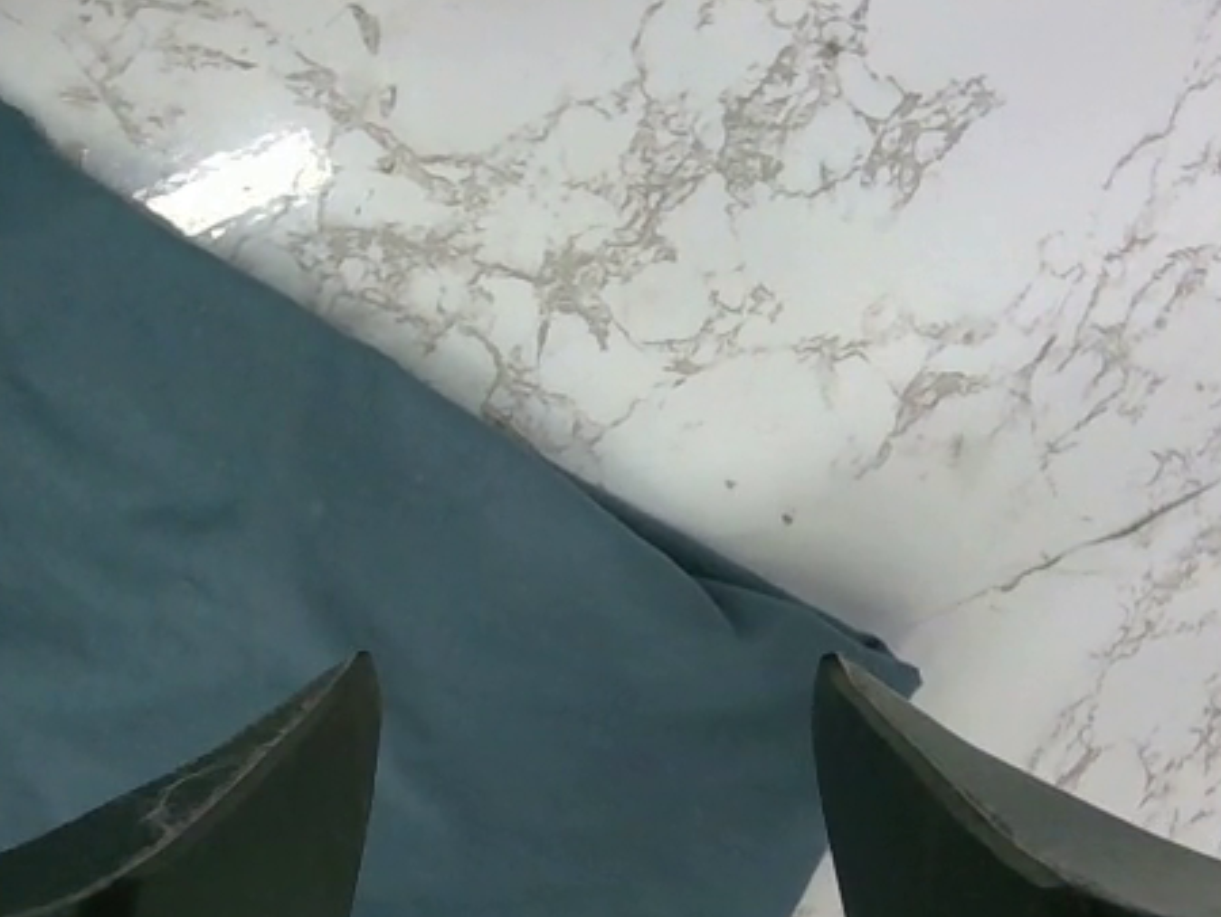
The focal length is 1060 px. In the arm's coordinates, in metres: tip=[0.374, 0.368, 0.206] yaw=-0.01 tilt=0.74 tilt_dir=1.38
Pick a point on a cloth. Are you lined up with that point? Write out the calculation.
Cloth: at (153, 571)
Going straight down, the gripper lands at: (506, 532)
Error right in the image ≈ -0.102 m
Error up in the image ≈ -0.008 m
Image right, in the arm's axes = (cos(yaw), sin(yaw)) = (cos(-0.01), sin(-0.01)) = (1.000, -0.010)
Image up, in the arm's axes = (-sin(yaw), cos(yaw)) = (0.010, 1.000)
Move = error right × image right + error up × image up = -0.102 × (1.000, -0.010) + (-0.008) × (0.010, 1.000) = (-0.102, -0.007) m
Goal = tip + move = (0.374, 0.368) + (-0.102, -0.007) = (0.272, 0.361) m
Length of the move = √((-0.102)² + (-0.007)²) = 0.102 m
Lined up (within 0.02 m)? 0.102 ≥ 0.02, so no
